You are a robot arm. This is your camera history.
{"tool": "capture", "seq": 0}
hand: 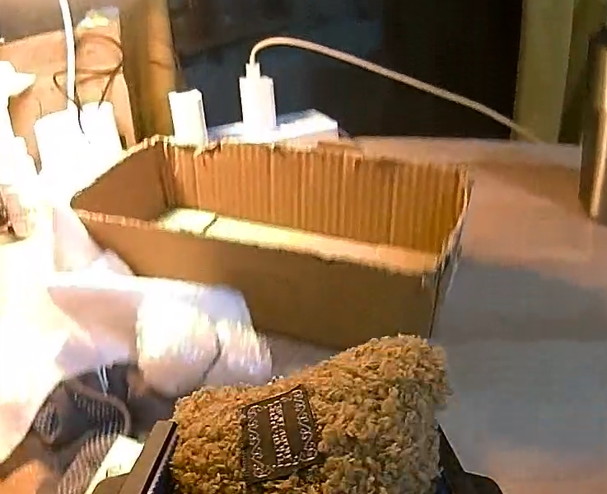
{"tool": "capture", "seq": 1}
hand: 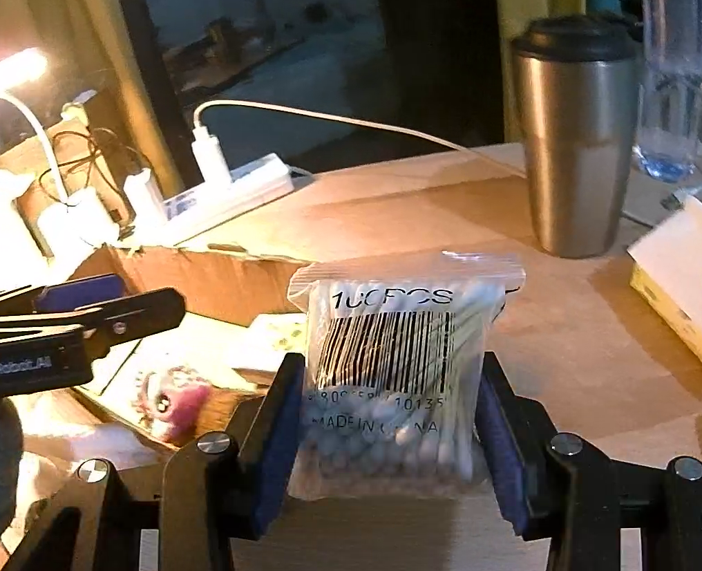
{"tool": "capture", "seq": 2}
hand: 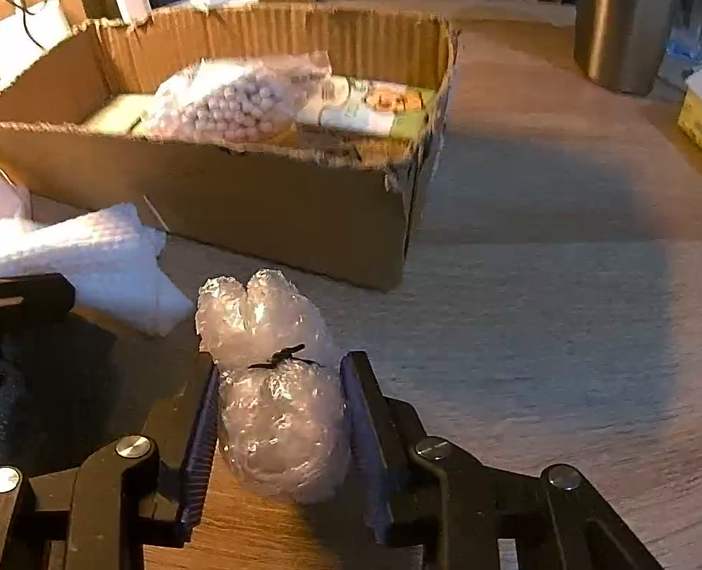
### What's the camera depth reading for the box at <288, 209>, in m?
0.149

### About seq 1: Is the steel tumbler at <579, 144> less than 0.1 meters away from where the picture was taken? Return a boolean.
False

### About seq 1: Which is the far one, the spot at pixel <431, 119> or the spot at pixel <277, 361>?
spot at pixel <431, 119>

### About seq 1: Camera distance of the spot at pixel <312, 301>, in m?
0.136

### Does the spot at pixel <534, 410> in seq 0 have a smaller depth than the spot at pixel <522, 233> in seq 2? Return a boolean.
False

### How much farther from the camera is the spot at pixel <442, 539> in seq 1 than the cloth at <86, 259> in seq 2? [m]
0.035

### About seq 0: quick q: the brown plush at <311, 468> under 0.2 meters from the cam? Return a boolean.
True

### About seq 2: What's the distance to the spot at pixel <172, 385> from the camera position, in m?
0.155

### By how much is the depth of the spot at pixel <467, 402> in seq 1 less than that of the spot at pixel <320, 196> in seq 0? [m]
0.273

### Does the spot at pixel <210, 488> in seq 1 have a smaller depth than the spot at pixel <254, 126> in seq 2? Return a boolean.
True

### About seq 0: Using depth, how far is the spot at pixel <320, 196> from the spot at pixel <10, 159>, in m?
0.311

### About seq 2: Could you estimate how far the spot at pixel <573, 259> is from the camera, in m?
0.184

